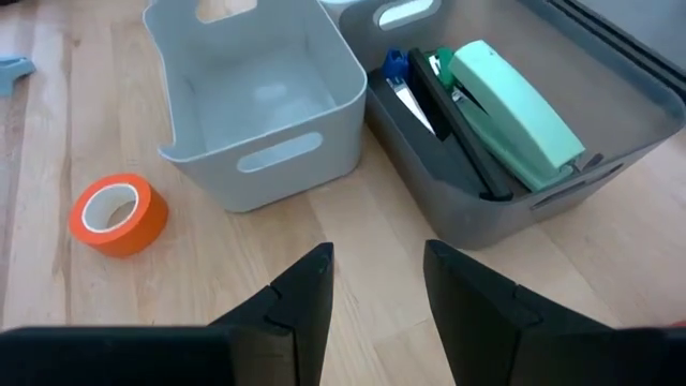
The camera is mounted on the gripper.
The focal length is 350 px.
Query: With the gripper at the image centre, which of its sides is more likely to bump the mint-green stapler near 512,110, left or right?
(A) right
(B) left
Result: (A)
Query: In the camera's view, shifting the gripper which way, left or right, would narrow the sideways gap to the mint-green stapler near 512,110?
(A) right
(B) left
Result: (A)
